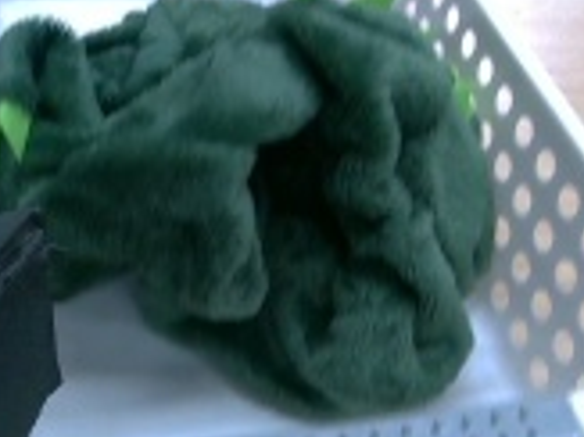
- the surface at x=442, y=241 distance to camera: 221 millimeters
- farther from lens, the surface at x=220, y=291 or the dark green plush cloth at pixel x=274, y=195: the dark green plush cloth at pixel x=274, y=195
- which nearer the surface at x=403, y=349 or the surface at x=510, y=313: the surface at x=403, y=349
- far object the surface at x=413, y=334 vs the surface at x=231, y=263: the surface at x=413, y=334
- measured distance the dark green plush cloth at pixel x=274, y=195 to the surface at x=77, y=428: 86 millimeters
